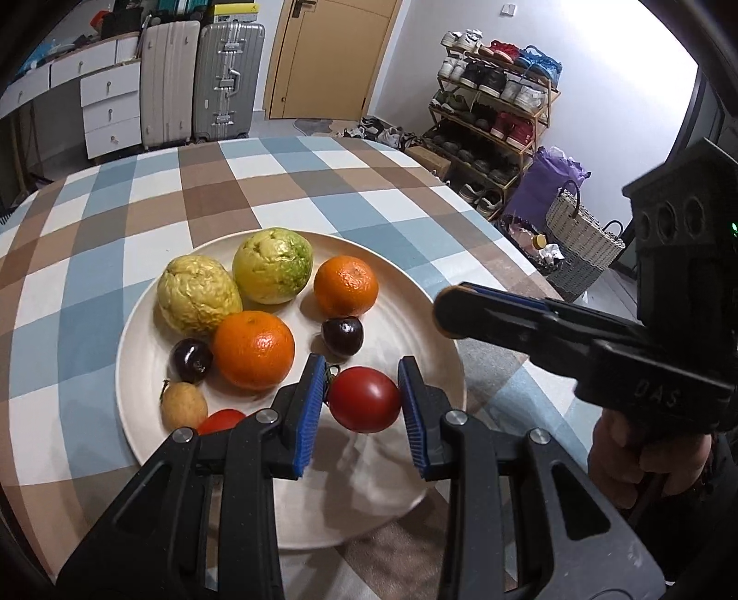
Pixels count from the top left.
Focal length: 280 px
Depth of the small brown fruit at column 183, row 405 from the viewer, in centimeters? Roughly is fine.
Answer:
10 centimeters or so.
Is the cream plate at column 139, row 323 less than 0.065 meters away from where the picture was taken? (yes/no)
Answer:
no
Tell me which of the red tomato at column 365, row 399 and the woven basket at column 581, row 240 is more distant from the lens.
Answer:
The woven basket is deeper.
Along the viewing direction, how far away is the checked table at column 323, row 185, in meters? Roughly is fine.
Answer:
That's 0.32 meters.
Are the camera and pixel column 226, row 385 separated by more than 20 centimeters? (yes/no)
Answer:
no
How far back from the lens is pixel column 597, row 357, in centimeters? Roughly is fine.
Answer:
Its depth is about 7 centimeters.
